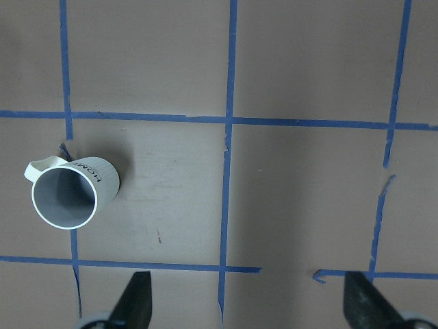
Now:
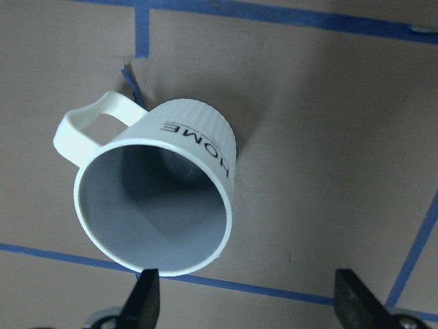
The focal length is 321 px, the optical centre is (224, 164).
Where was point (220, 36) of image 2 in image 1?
[104, 127]
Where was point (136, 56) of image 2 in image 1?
[67, 139]
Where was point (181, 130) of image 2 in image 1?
[82, 165]
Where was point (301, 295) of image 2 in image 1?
[172, 267]
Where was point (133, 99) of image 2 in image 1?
[65, 159]
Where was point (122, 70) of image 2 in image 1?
[59, 146]
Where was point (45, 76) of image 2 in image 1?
[22, 153]
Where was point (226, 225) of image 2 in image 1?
[97, 200]
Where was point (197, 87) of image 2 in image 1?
[97, 151]
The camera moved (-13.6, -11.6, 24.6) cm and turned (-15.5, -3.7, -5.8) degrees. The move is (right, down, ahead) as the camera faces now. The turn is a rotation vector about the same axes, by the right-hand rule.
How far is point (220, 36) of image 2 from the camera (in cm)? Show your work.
Same point in image 1: (104, 127)
Lens distortion: small
Corrected for the turn = (104, 127) rotated by (15.5, 3.7, 5.8) degrees = (128, 24)
Disparity in x = 128 - 220 = -92 px
Pixels from centre = 128 - 224 = -96 px
Depth = (focal length * move right - pixels from centre * move ahead) / disparity = (321 * (-13.6) - (-96) * 24.6) / (-92) = (-4365.6 - (-2361.6)) / (-92) = -2004 / (-92) = 21.8 cm
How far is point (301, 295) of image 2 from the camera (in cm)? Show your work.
Same point in image 1: (172, 267)
Lens distortion: small
Corrected for the turn = (172, 267) rotated by (15.5, 3.7, 5.8) degrees = (190, 172)
Disparity in y = 172 - 295 = -123 px
Pixels from centre = 172 - 164 = 8 px
Depth = (focal length * move down - pixels from centre * move ahead) / disparity = (321 * (-11.6) - 8 * 24.6) / (-123) = (-3723.6 - 196.8) / (-123) = -3920.4 / (-123) = 31.9 cm
